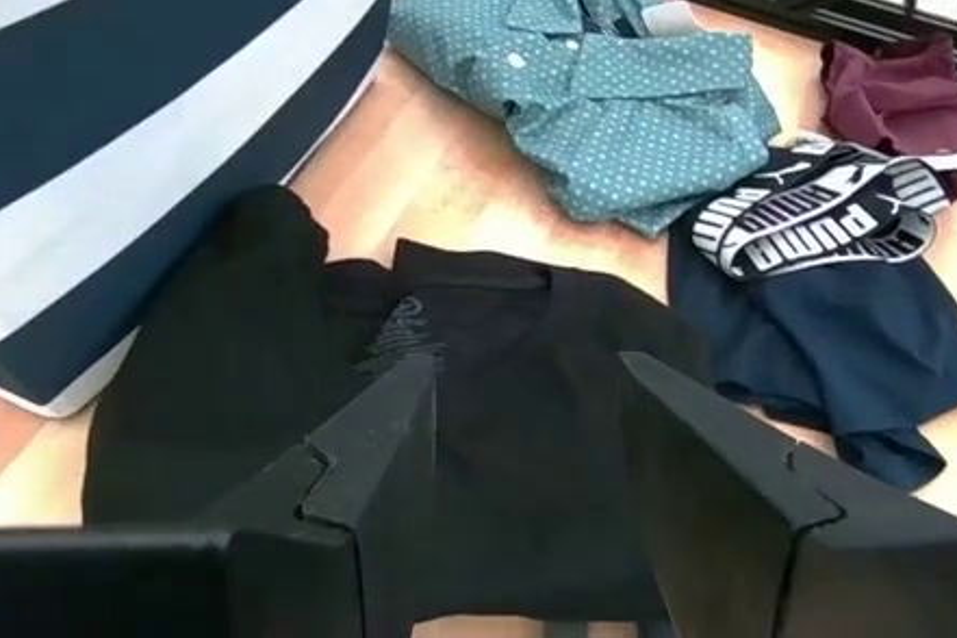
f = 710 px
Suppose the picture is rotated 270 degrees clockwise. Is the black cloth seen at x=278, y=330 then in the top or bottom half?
bottom
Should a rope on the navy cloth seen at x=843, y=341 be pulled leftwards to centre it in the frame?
yes
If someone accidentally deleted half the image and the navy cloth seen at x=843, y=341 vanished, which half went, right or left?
right
